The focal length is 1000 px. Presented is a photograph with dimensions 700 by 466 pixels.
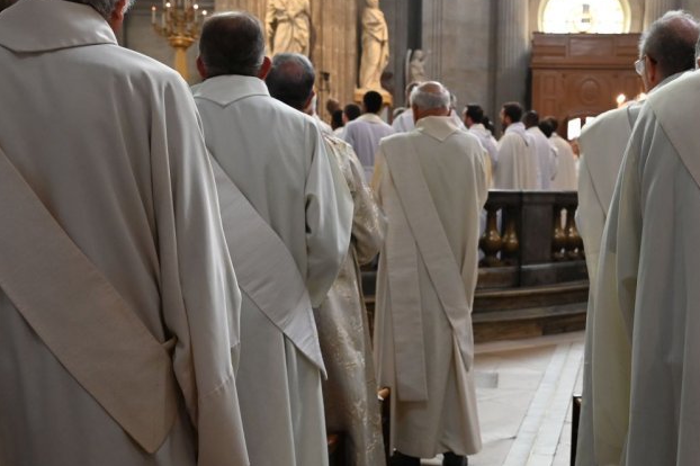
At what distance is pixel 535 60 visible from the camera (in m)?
21.4

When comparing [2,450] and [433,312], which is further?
[433,312]

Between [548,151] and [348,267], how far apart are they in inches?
374

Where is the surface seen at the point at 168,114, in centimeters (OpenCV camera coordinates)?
(-35, -23, 203)

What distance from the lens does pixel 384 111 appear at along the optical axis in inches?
600

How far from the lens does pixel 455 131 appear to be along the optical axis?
4.77 meters

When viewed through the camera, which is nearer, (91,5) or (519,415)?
(91,5)

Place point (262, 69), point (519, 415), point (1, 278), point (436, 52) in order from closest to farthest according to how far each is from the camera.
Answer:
point (1, 278) → point (262, 69) → point (519, 415) → point (436, 52)

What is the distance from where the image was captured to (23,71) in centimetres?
199

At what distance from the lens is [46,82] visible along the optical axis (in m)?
1.99

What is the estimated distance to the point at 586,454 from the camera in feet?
9.10

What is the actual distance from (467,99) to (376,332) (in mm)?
17575

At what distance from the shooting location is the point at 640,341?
193cm

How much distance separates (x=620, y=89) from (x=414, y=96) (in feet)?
55.3

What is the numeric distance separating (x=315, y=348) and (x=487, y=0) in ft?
66.9

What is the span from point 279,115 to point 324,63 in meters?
11.5

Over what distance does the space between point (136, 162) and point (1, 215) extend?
26cm

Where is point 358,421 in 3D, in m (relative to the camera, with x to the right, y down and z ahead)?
(0.03, 0.70, 3.72)

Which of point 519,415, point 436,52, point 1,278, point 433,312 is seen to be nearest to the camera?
point 1,278

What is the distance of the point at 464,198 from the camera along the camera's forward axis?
4799 millimetres

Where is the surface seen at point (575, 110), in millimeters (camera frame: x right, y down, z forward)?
(4805, -2611, 21012)

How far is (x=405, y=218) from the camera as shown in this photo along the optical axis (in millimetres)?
4768

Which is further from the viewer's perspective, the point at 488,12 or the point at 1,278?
the point at 488,12
